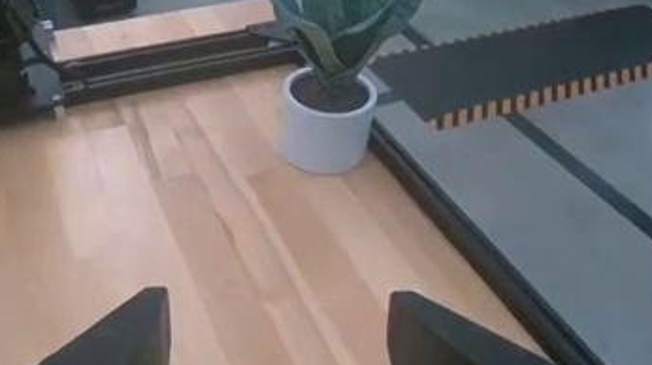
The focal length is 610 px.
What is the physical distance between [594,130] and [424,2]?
3.628ft

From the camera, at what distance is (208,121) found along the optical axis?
0.71 meters

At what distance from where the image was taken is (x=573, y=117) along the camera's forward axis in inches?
96.80

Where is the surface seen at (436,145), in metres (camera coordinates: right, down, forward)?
(0.372, -0.124, 2.239)

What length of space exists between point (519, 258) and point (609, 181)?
1.782 ft

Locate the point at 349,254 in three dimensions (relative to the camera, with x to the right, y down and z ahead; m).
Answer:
(0.020, 0.067, 0.573)

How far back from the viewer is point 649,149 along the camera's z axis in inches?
92.33

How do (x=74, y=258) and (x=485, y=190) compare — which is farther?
(x=485, y=190)

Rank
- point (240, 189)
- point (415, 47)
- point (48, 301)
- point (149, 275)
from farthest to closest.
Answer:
point (415, 47) → point (240, 189) → point (149, 275) → point (48, 301)

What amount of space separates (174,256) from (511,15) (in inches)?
112.10

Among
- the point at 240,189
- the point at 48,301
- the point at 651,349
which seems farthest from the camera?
the point at 651,349

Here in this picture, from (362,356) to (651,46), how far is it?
9.495 feet

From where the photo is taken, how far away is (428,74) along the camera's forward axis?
8.550 feet

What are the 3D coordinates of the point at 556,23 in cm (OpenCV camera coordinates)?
(103.5, -72.1, 305.6)

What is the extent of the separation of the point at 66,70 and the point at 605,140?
6.863ft

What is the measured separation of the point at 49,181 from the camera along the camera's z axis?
0.60 m

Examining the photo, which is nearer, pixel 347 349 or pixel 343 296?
pixel 347 349

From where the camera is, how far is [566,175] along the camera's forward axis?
2.18m

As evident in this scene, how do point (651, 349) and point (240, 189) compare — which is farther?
point (651, 349)

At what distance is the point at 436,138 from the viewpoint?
7.446ft

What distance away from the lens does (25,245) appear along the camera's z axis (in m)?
0.53

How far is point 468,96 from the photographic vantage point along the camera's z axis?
2492 mm

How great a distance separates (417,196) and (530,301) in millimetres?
155
